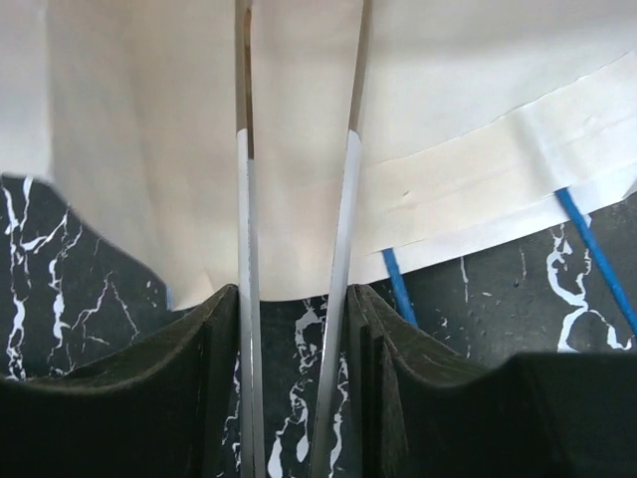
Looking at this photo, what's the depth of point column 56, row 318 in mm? Its depth is about 283 millimeters.
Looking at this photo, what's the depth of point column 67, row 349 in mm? Its depth is about 281 millimeters.
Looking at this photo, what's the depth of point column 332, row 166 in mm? Its depth is about 229 millimeters.
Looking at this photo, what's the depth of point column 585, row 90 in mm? Its depth is about 203 millimeters.
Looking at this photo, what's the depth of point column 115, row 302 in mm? Its depth is about 272 millimeters.
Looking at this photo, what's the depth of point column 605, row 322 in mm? Its depth is about 205 millimeters.
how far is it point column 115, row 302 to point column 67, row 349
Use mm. My estimate is 50 millimeters.
